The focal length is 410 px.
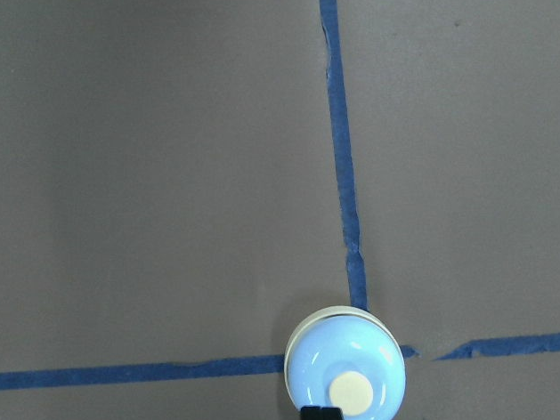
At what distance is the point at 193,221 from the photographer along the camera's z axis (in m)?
0.239

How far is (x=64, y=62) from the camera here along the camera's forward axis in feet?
0.808

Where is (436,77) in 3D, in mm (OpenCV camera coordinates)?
(91, -77, 239)

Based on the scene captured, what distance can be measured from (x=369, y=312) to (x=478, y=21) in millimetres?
181

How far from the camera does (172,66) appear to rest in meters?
0.244

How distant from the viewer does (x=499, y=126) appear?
236 mm

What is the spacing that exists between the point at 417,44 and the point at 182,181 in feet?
0.521

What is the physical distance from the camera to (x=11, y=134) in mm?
245

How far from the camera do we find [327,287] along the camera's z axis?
23.4cm

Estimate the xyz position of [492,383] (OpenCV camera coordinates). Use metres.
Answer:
(0.118, 0.097, 0.228)

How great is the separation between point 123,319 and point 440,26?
9.89 inches

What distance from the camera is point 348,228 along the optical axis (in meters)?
0.236

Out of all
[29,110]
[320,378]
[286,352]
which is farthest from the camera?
[29,110]

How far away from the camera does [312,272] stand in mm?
235

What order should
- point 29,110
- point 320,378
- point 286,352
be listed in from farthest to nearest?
point 29,110
point 286,352
point 320,378

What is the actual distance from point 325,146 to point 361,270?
0.075m

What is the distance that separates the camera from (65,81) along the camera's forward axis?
24.6 cm

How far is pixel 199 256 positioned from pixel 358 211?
0.095 m

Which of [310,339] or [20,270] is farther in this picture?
[20,270]

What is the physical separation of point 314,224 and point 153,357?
11.9 centimetres

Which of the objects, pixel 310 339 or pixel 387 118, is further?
pixel 387 118

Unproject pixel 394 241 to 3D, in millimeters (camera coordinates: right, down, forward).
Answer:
(65, 18, 234)
